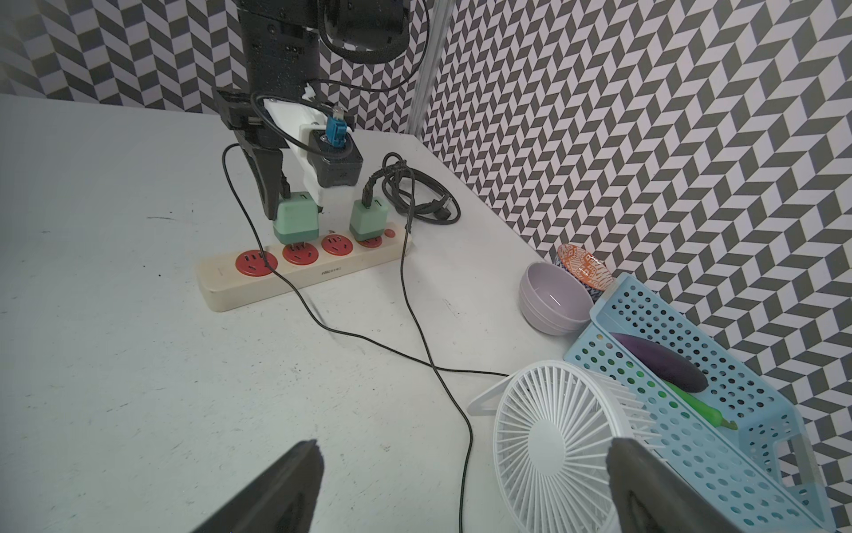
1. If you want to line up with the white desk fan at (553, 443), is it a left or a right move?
right
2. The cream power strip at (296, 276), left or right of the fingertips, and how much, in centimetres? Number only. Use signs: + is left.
17.1
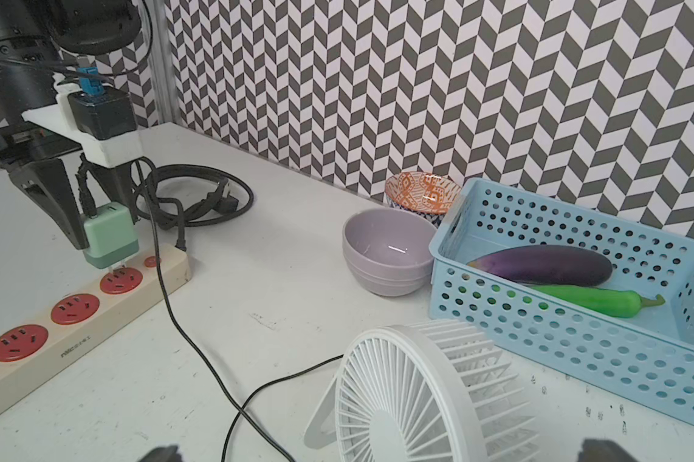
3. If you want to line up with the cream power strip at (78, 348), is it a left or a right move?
left
